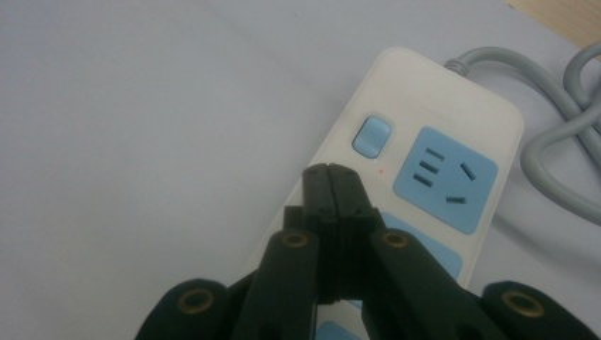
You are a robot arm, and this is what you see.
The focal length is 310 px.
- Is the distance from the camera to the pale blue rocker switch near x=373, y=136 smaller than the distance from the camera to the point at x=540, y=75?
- Yes
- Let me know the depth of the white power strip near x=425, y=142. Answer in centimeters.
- 12.5 centimeters
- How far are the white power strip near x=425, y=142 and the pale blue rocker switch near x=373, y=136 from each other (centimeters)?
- 2.2 centimeters
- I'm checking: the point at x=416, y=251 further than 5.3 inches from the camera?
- No
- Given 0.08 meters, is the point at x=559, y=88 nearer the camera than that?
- No
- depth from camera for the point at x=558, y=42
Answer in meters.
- 0.191 meters
